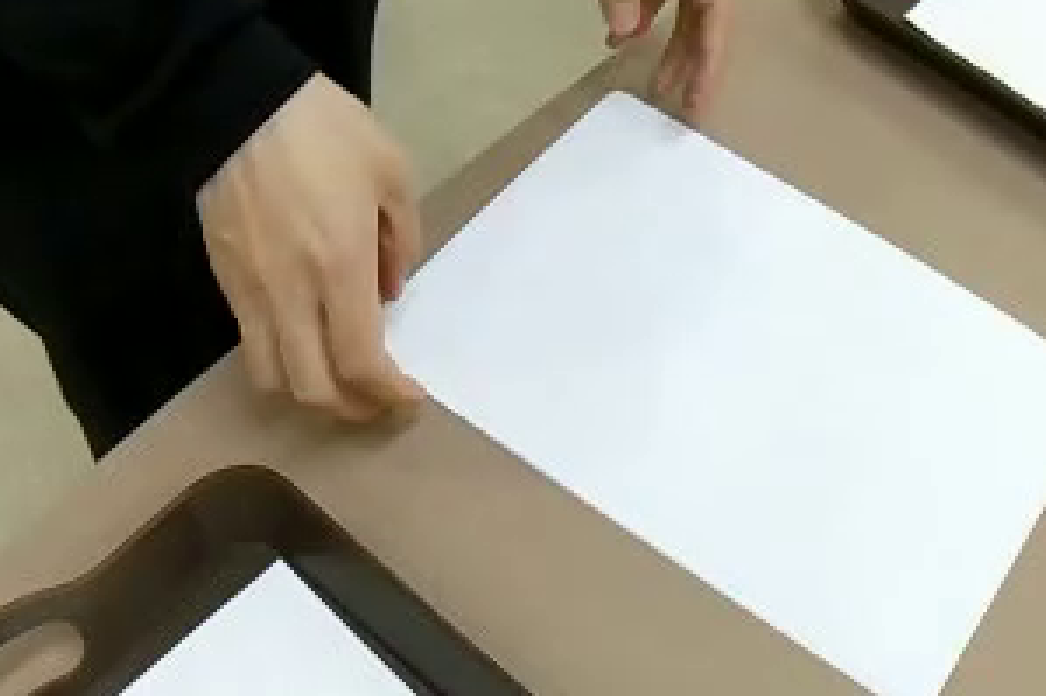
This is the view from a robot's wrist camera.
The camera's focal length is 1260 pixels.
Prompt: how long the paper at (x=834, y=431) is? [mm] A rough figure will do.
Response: 300

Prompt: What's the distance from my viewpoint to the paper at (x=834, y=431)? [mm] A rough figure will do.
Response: 567

